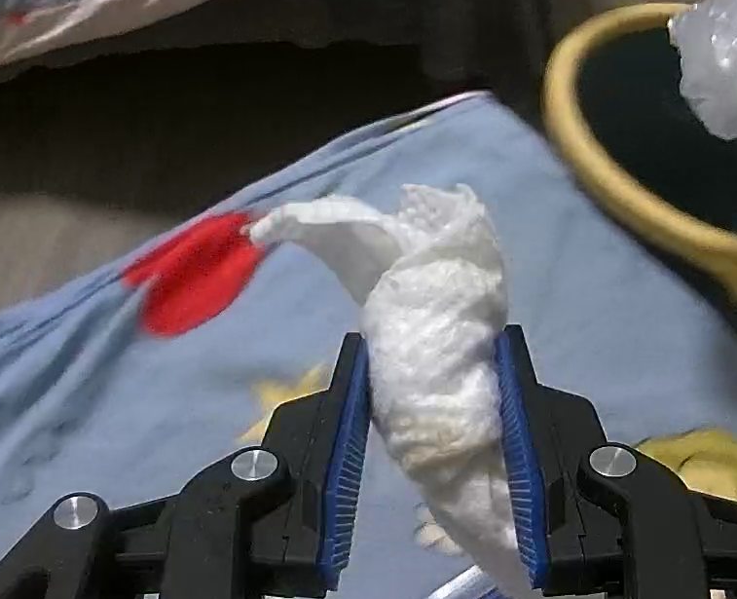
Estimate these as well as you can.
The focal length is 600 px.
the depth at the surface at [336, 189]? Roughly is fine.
35 centimeters or so.

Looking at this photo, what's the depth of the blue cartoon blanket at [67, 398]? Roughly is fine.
Looks like 30 centimeters.

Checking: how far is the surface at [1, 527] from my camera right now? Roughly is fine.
Looks like 26 centimeters.

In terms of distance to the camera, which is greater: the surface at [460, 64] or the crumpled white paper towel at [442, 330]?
It would be the surface at [460, 64].

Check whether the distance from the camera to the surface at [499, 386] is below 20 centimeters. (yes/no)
Yes.

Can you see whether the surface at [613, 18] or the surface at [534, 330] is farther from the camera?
It's the surface at [613, 18].

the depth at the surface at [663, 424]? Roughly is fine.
About 26 centimeters from the camera.

